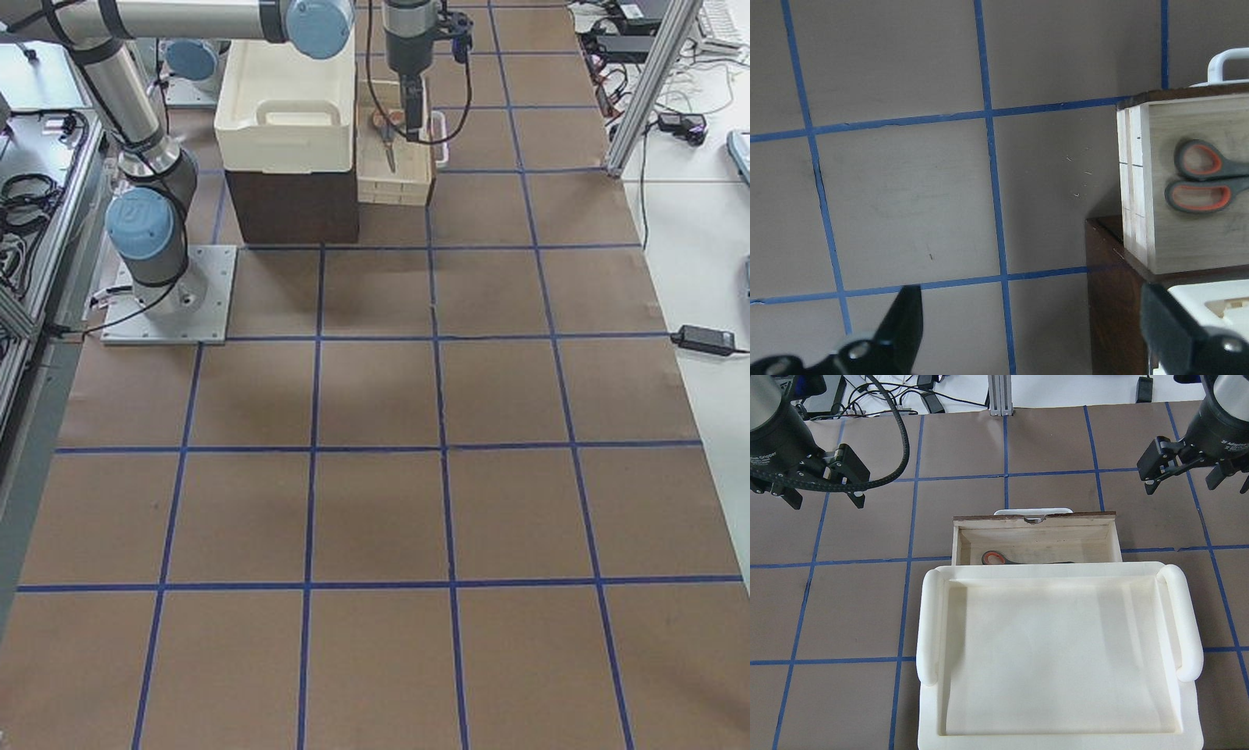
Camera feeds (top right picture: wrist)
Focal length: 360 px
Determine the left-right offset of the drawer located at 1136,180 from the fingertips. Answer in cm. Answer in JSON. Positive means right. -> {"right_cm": 12.9}
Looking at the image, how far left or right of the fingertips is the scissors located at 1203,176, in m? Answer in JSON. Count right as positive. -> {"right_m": 0.189}
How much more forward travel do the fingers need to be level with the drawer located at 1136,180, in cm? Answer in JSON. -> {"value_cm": 22.4}
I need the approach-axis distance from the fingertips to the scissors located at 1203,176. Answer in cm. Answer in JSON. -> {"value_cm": 20.5}
